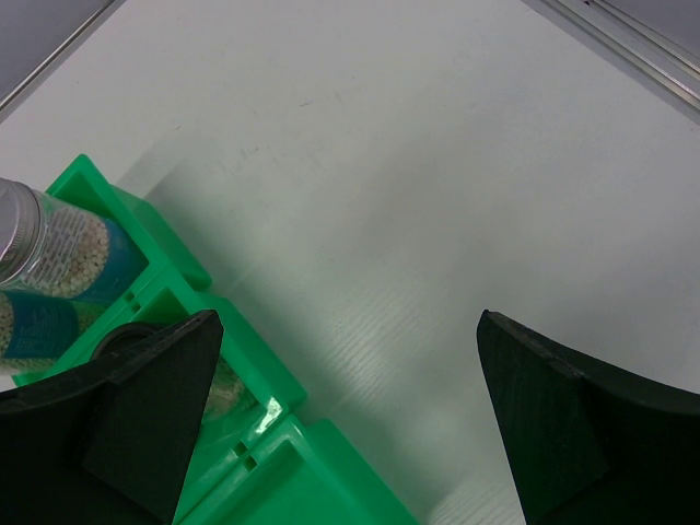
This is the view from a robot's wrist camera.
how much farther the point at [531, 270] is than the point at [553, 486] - 20.4 cm.
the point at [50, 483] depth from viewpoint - 6.9 cm.
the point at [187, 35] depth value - 41.2 cm.
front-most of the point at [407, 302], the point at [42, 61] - The point at [407, 302].
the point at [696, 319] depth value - 26.5 cm.
